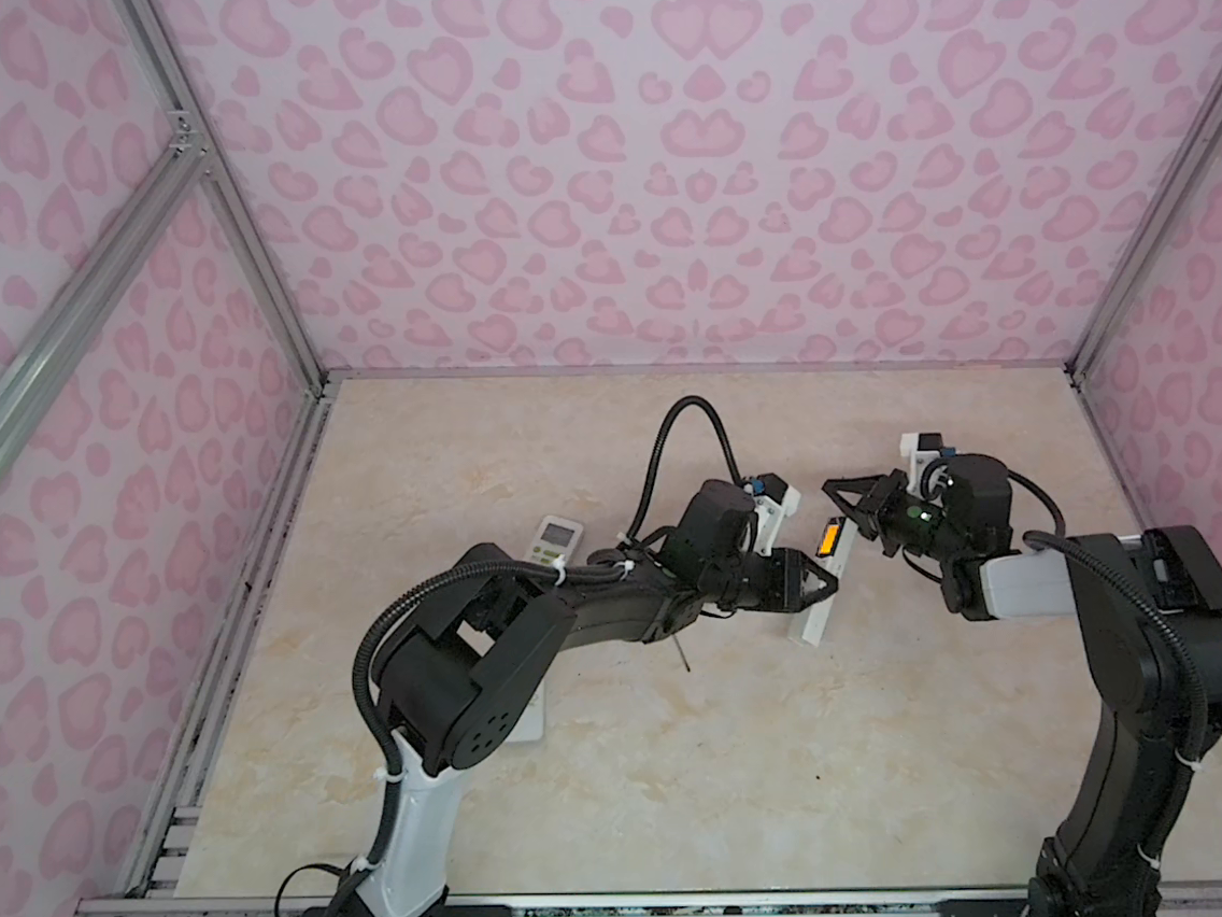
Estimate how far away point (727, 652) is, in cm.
93.6
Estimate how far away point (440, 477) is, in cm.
110.9
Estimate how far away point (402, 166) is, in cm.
100.2
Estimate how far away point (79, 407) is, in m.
0.79
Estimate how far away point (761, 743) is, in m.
0.88
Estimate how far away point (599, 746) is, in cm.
87.2
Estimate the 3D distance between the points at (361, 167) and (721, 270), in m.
0.49
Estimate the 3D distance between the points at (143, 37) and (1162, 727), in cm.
110.8
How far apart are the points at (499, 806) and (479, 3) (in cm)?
85.1
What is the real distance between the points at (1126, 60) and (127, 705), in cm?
130.6
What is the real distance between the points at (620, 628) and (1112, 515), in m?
0.75
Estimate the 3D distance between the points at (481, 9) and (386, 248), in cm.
34.8
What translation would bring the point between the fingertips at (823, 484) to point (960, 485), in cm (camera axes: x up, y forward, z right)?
0.8, -16.9, 10.3
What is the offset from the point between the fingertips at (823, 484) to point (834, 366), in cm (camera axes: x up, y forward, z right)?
16.9, 26.9, 7.3
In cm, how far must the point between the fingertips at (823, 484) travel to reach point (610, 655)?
32.8
